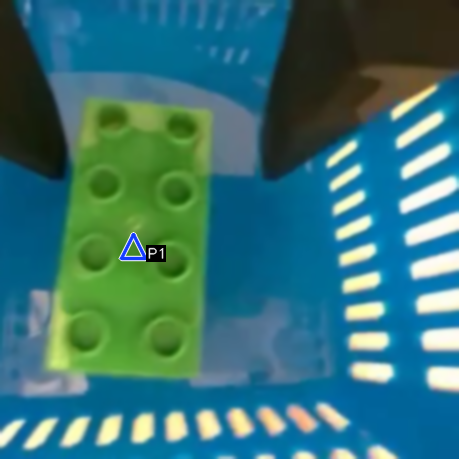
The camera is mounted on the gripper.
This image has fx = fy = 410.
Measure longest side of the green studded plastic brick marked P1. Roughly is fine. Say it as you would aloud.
Six centimetres.
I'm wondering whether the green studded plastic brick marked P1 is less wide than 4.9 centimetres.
Yes.
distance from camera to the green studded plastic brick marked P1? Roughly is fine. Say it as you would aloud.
Nine centimetres.
